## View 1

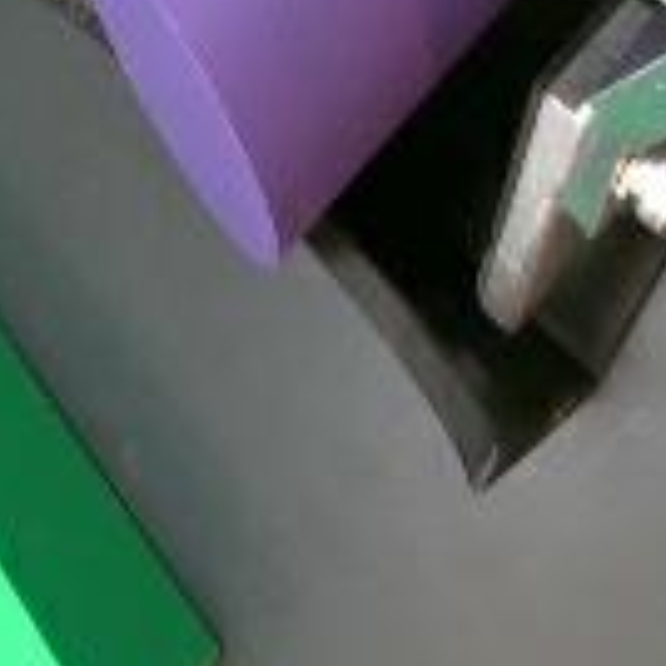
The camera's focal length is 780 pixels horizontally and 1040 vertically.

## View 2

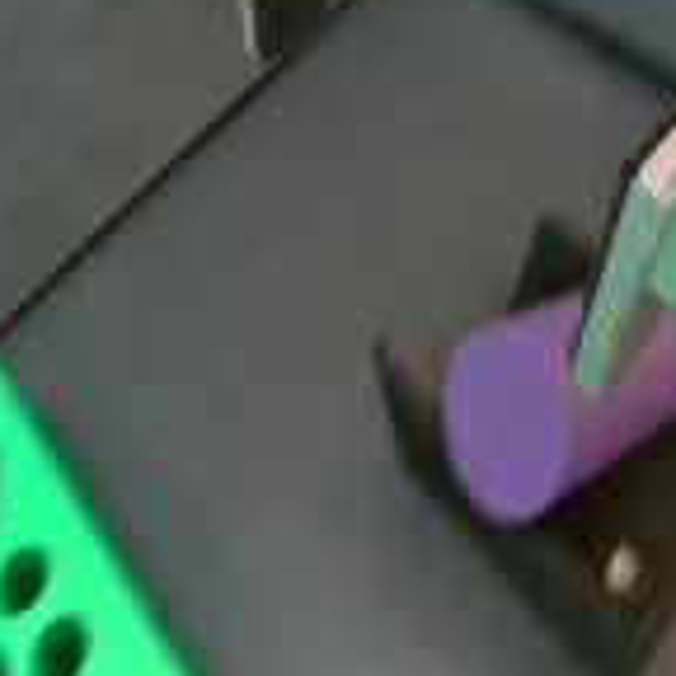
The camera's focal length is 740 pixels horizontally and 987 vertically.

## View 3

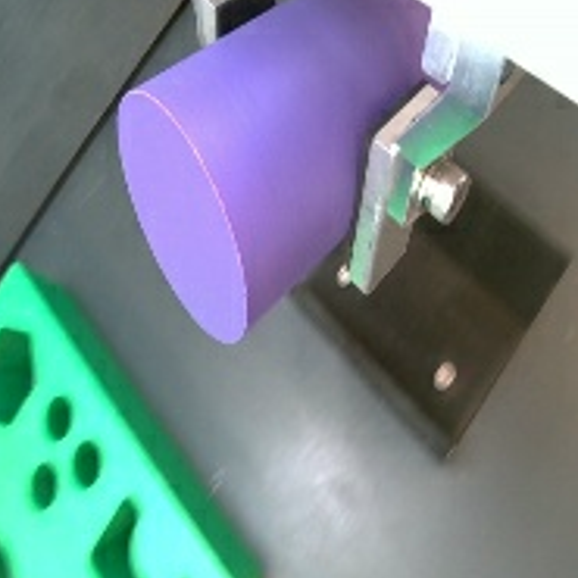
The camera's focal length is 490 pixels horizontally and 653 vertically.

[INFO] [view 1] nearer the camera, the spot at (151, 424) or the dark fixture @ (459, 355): the dark fixture @ (459, 355)
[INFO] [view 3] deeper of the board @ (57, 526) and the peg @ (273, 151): the board
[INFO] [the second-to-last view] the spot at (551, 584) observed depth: 26 cm
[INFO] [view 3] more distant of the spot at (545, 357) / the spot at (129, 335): the spot at (129, 335)
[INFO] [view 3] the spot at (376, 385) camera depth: 25 cm
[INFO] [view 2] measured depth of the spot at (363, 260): 39 cm
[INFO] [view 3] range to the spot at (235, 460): 32 cm
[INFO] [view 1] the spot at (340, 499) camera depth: 21 cm
